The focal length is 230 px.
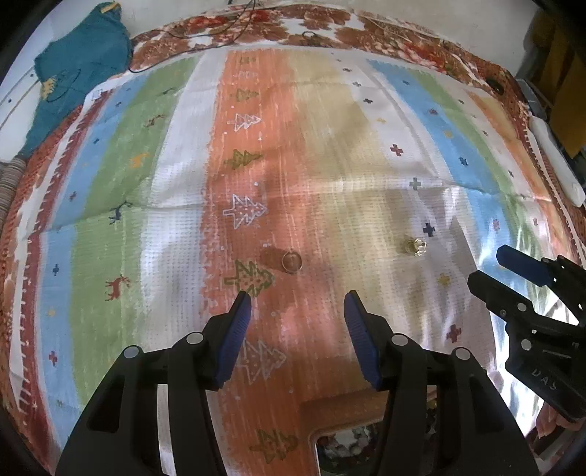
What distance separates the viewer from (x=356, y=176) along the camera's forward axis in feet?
0.758

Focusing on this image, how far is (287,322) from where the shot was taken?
17.6cm

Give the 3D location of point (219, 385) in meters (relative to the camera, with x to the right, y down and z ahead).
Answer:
(-0.028, 0.051, 0.064)

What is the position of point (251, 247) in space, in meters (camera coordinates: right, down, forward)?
(-0.041, 0.006, 0.198)

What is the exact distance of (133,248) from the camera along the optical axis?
0.181 meters

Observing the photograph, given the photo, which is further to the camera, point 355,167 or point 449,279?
point 355,167

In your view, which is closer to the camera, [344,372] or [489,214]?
[344,372]

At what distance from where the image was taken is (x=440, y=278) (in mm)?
197

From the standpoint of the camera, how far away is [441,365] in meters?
0.064

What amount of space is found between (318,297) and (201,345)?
0.414 ft

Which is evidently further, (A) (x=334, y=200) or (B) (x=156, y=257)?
(A) (x=334, y=200)

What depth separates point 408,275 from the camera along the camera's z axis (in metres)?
0.198

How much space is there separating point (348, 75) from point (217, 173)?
315mm

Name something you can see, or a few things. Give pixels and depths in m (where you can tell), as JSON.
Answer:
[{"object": "striped cloth", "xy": [366, 190], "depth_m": 0.227}, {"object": "plain ring", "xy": [291, 262]}]

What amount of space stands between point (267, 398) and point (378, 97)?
1.413 ft

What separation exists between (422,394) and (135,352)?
10.2 cm

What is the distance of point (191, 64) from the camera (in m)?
0.317

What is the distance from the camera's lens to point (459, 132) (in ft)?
1.006
